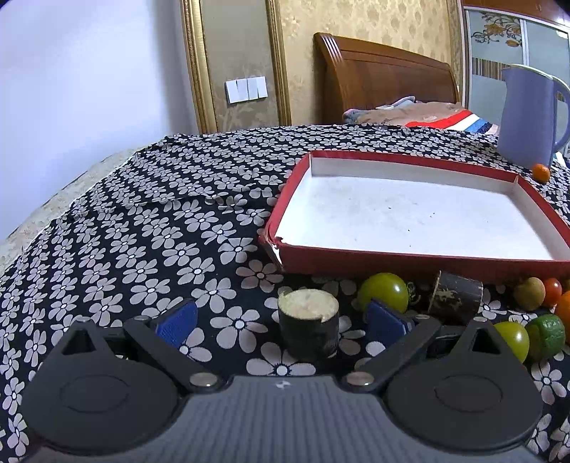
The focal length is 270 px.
Query: Is pixel <283, 331> set back farther from the camera than pixel <331, 58>? Answer yes or no.
Result: no
Query: Is pixel <485, 271> set back farther from the camera than pixel <228, 277>? Answer yes or no.
Result: no
Query: Is pixel <272, 293> set back farther from the camera than pixel <290, 142>? Answer yes or no.
Result: no
Query: Estimate how far from the lens pixel <490, 234> is. [cm] Roughly is fine. Number only.
Result: 22
Query: Please estimate how far pixel <283, 331> lies from pixel <272, 293>. [cm] Roughly is fine. Number only.
Result: 5
Query: Using depth, how far is pixel <290, 142> from pixel <490, 234>? [cm] Roughly is fine. Number only.
Result: 40
Query: Between pixel <331, 58> and pixel <485, 271>, how far is it? [cm] Roughly is fine. Number only.
Result: 122
